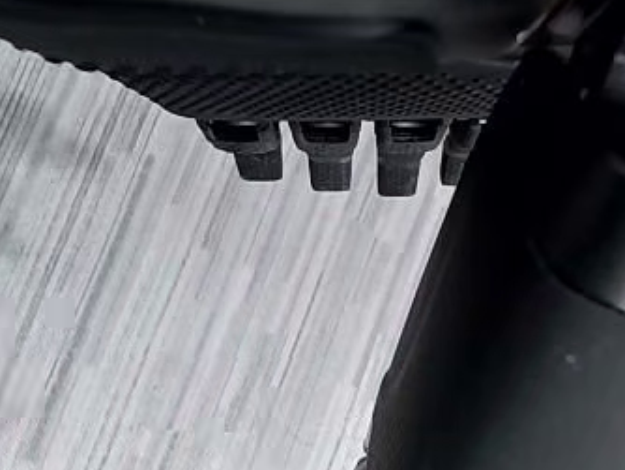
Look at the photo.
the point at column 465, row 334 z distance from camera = 3.0 inches
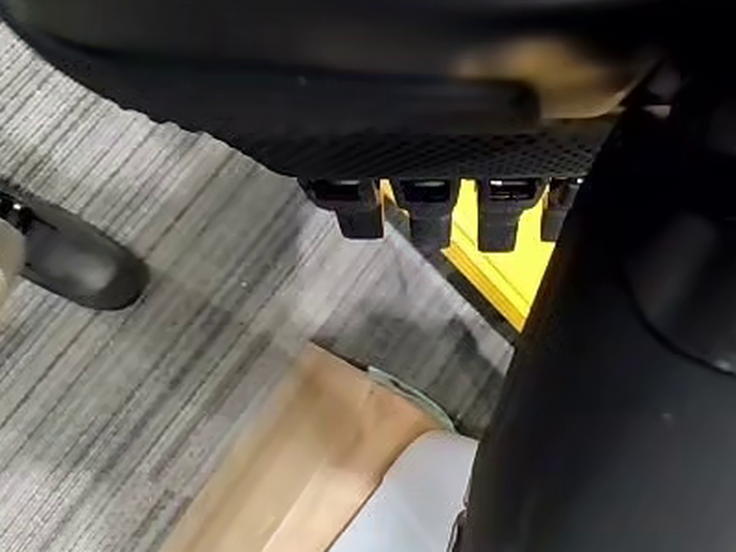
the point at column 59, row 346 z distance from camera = 22.7 inches
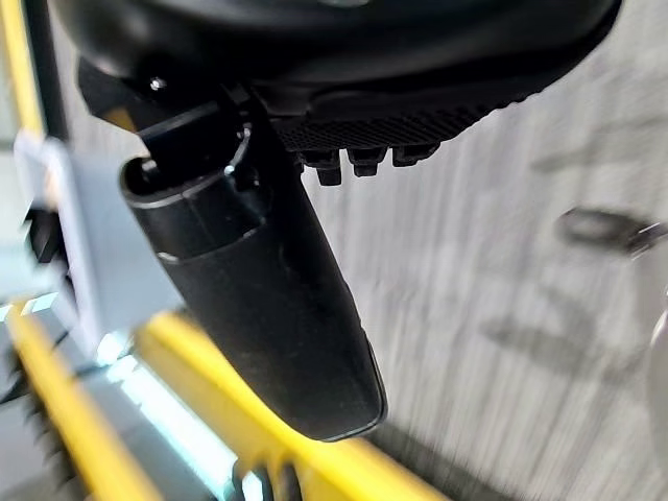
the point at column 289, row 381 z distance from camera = 3.8 inches
